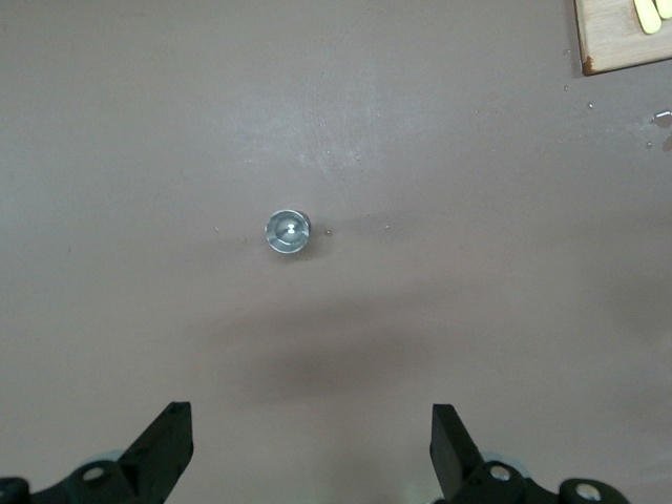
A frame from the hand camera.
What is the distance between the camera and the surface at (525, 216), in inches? ~22.4 in
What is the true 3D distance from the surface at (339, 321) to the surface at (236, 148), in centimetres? ~27.8 cm
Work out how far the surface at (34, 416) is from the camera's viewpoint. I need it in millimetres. ~589 mm
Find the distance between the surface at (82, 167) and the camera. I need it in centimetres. ~54.2 cm
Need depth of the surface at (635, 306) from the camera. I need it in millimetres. ~592 mm
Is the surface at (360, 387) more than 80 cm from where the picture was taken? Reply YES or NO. NO
